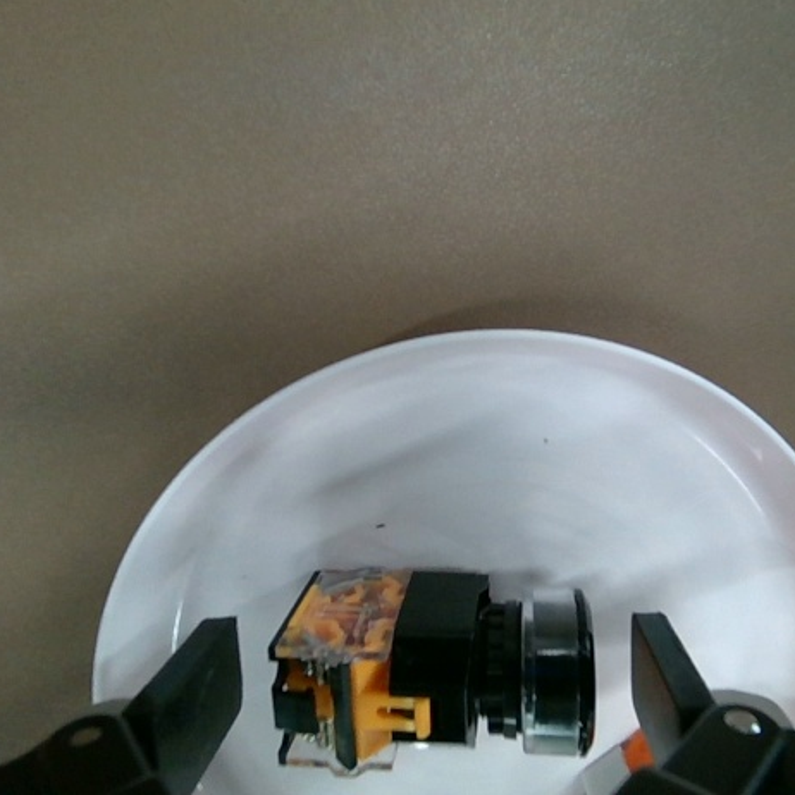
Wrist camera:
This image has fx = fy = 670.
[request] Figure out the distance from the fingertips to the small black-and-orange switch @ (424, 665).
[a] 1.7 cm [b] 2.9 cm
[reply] [b] 2.9 cm
